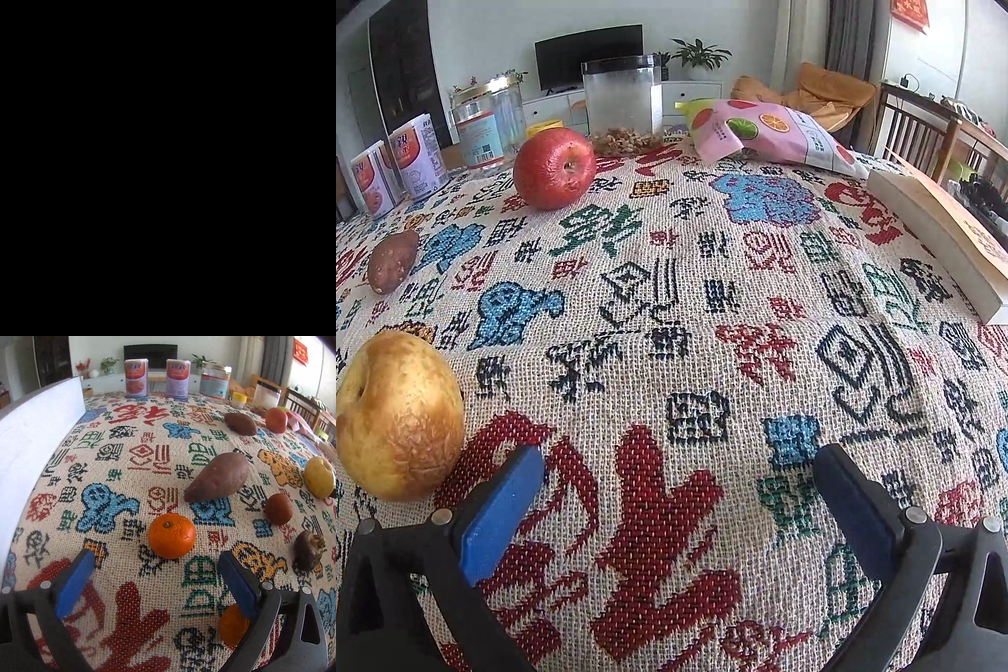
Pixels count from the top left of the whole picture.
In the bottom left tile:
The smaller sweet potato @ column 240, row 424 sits 243 millimeters from the camera.
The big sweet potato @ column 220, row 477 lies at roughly 131 millimeters from the camera.
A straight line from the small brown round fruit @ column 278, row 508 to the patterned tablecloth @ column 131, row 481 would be 150 millimeters long.
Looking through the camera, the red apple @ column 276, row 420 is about 279 millimeters away.
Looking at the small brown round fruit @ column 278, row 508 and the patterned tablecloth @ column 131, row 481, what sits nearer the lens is the small brown round fruit.
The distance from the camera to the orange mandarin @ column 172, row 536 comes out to 102 millimeters.
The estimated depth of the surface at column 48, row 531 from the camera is 117 millimeters.
